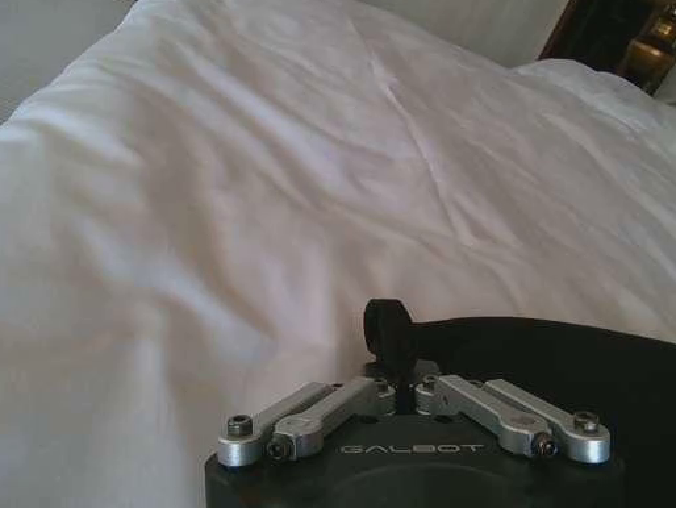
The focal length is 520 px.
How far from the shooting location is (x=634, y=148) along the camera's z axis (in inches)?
37.89

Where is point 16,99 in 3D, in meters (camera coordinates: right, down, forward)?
(-0.407, -0.196, 0.677)

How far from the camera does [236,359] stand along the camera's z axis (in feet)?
0.675

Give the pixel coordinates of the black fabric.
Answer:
[630,404]

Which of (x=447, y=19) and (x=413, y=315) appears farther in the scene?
(x=447, y=19)

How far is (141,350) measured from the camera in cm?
19.3

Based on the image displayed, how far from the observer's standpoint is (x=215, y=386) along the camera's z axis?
19.3 centimetres

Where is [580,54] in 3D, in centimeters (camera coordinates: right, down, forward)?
(161.7, -133.0, 334.3)

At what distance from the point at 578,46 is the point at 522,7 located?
0.454 meters

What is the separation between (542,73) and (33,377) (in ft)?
5.740

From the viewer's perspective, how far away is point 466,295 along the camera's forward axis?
288mm

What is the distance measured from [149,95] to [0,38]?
598 mm

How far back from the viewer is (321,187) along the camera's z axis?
37.0 centimetres

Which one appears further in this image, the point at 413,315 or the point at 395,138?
the point at 395,138

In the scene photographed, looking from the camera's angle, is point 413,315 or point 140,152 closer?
point 413,315

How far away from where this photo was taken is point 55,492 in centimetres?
14.6

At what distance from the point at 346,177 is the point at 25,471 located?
28.8 cm

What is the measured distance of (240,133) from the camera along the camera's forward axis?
39.0 cm
